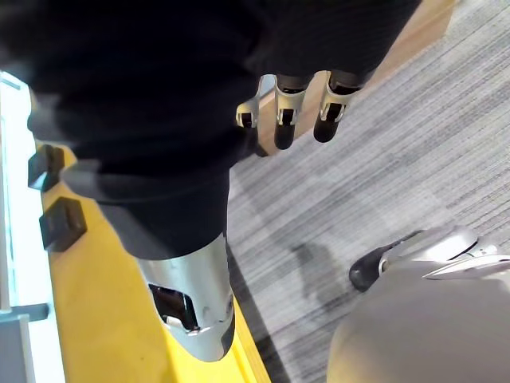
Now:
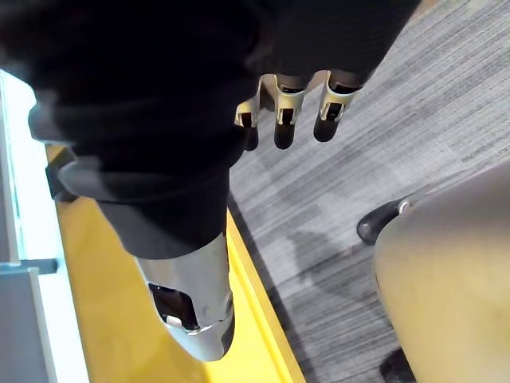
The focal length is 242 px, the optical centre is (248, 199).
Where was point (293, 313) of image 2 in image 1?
[289, 366]
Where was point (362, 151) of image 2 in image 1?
[350, 196]
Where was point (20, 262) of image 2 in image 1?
[11, 309]
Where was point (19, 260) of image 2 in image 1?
[10, 307]
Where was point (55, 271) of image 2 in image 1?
[45, 317]
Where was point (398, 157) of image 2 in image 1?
[384, 203]
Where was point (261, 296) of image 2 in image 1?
[253, 355]
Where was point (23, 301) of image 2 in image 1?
[12, 351]
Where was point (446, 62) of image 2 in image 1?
[424, 113]
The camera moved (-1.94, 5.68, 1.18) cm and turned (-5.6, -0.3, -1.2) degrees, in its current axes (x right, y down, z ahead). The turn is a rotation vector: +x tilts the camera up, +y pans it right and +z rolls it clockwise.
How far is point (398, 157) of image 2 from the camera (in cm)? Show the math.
Match in image 1: (384, 203)
Lens distortion: small
Without the rotation = (384, 203) rotated by (5.6, 0.3, 1.2) degrees = (386, 182)
Disparity in y = 182 - 157 = 25 px
Pixels from centre = 182 - 199 = -17 px
Depth = (focal length * move down - pixels from centre * move ahead) / disparity = (242 * 5.68 - (-17) * 1.18) / 25 = (1374.56 - (-20.06)) / 25 = 1394.62 / 25 = 55.8 cm
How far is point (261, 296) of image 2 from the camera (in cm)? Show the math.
Match in image 1: (253, 355)
Lens distortion: small
Without the rotation = (253, 355) rotated by (5.6, 0.3, 1.2) degrees = (251, 323)
Disparity in y = 323 - 296 = 27 px
Pixels from centre = 323 - 199 = 124 px
Depth = (focal length * move down - pixels from centre * move ahead) / disparity = (242 * 5.68 - 124 * 1.18) / 27 = (1374.56 - 146.32) / 27 = 1228.24 / 27 = 45.5 cm
